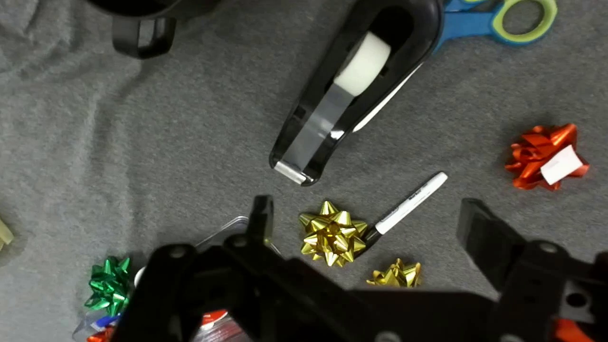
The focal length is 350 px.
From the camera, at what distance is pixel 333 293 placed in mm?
85

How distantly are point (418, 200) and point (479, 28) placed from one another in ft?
0.52

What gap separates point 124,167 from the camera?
34.4 centimetres

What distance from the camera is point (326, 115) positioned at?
25.9cm

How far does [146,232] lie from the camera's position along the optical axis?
377mm

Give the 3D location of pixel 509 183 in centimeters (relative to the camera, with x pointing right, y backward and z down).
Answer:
(20.3, -34.4, 1.0)

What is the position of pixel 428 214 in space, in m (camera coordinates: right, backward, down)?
(0.128, -0.361, 0.044)

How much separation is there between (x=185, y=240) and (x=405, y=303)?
0.33 m

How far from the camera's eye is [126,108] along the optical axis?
0.32m

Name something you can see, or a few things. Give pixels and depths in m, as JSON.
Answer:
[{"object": "white marker", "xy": [411, 204], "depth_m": 0.347}, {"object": "red bow", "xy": [546, 156], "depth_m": 0.298}]

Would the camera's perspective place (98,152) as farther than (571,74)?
Yes

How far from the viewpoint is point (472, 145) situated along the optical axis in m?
0.33

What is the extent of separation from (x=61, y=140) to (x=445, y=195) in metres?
0.38

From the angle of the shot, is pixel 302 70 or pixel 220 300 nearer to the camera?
pixel 220 300

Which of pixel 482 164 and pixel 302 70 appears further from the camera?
pixel 482 164

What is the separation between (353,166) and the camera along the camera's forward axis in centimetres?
34.0

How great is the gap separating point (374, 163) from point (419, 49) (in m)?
0.13

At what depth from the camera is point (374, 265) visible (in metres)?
0.39
